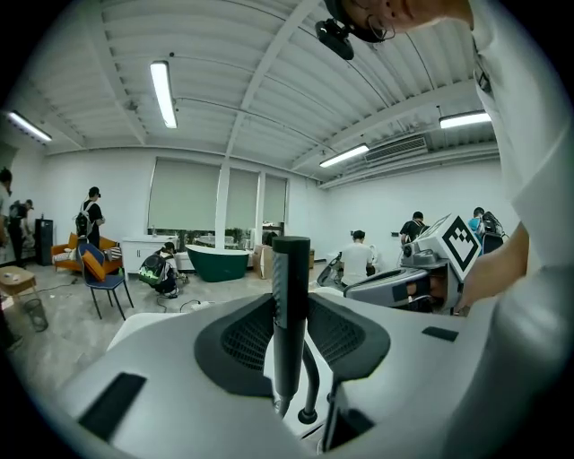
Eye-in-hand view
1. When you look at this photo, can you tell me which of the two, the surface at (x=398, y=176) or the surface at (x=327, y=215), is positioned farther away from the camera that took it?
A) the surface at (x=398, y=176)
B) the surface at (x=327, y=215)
B
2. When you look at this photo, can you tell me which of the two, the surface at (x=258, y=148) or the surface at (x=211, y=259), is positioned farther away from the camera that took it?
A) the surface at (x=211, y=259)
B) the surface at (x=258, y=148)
B
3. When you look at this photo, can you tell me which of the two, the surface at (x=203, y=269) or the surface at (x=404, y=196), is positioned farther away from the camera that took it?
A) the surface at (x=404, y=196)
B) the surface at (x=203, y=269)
A
